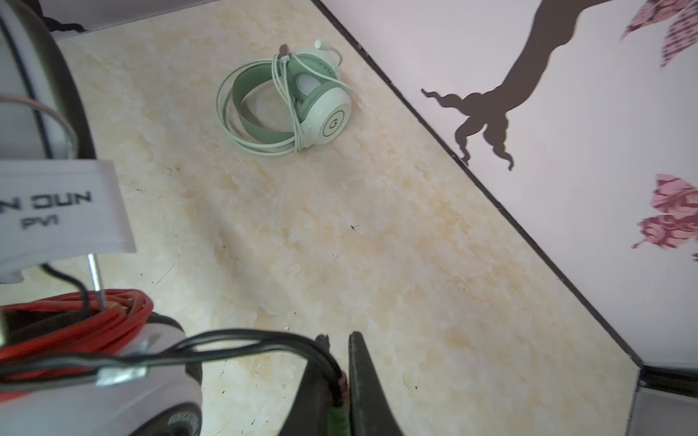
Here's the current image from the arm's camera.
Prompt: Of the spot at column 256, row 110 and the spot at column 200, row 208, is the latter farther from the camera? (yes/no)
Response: no

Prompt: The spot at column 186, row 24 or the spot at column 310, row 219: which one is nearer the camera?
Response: spot at column 310, row 219

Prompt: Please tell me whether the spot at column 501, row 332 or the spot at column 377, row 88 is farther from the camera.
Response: spot at column 377, row 88

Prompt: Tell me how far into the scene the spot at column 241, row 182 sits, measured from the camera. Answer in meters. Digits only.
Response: 0.405

